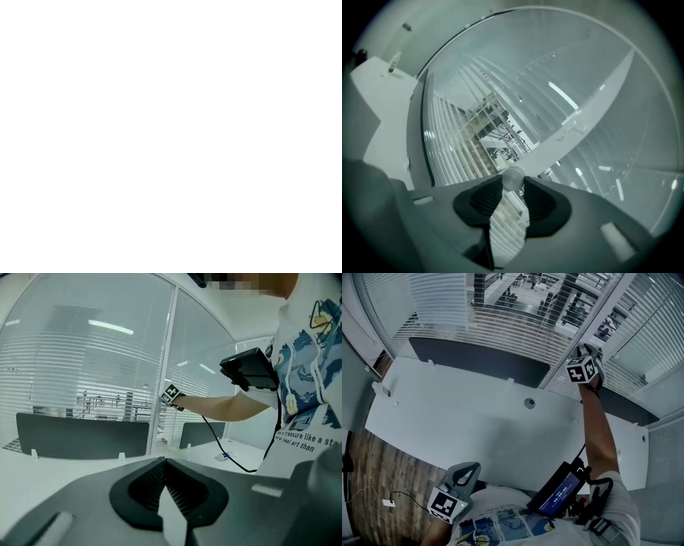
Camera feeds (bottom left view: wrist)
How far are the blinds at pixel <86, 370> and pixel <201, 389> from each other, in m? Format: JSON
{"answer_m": 0.885}
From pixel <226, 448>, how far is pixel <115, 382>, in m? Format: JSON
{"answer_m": 1.167}
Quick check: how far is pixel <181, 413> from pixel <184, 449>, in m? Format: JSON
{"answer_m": 0.311}
